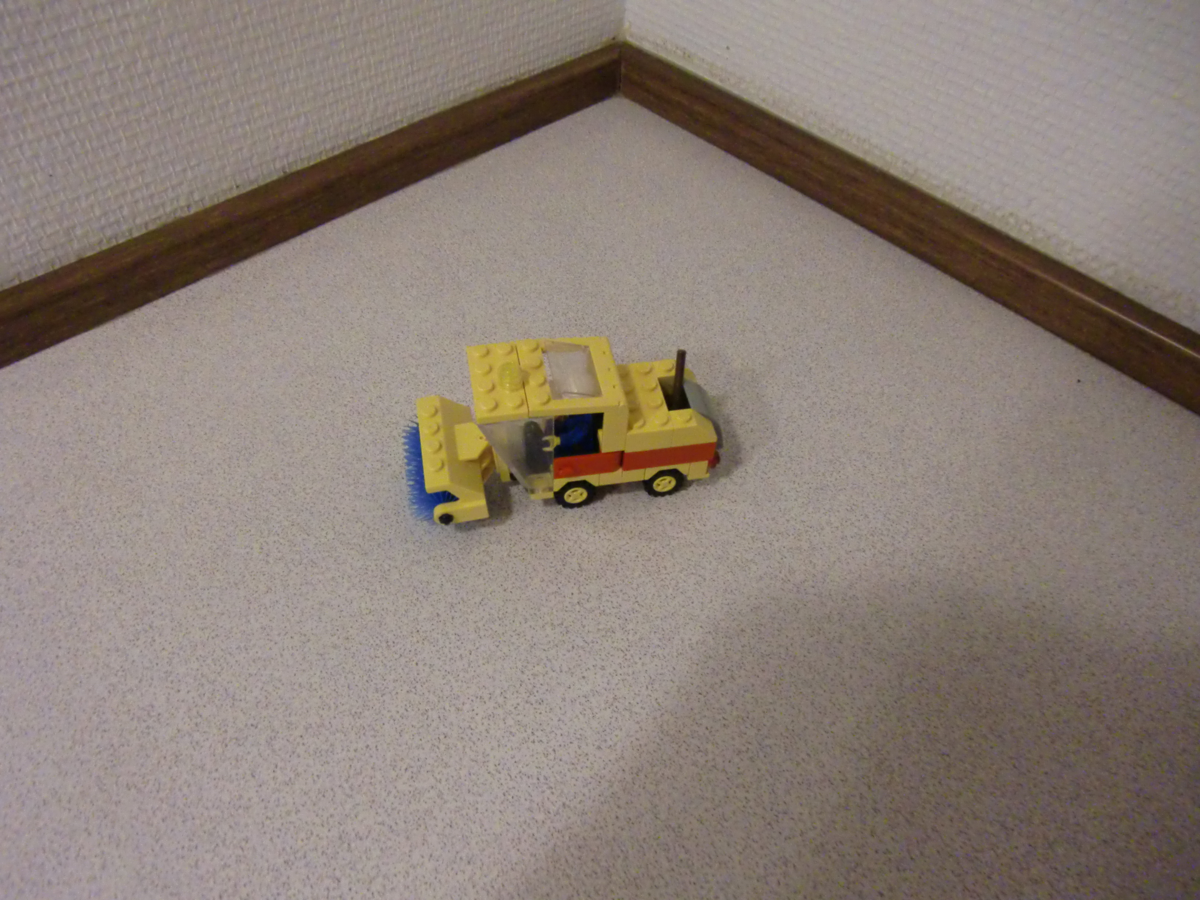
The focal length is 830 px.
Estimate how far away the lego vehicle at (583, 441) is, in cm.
28.4
